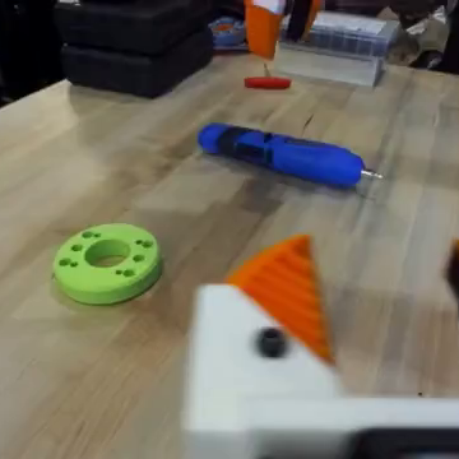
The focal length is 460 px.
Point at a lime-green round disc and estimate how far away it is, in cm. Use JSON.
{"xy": [109, 259], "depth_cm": 42.0}
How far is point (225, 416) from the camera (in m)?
0.090
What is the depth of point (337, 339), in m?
0.363
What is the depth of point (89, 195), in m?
0.507
